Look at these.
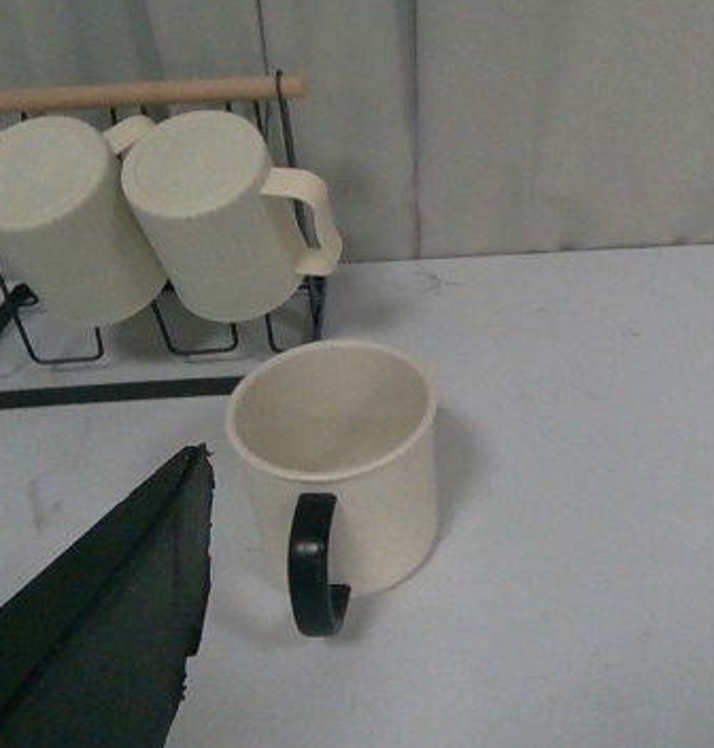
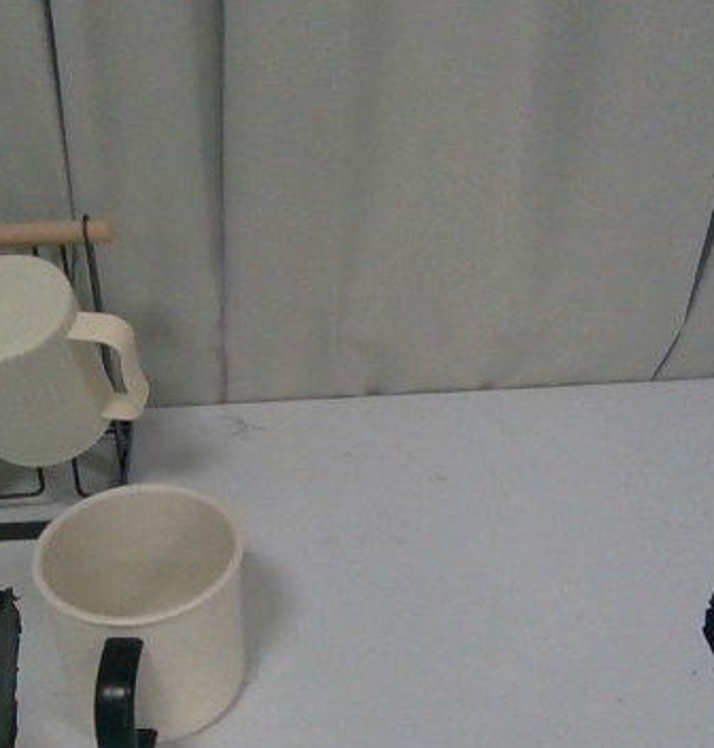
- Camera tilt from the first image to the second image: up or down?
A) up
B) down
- A
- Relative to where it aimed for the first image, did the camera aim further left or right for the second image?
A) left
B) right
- B
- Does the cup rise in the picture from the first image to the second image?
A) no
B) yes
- A
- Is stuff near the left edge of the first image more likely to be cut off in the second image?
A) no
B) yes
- B
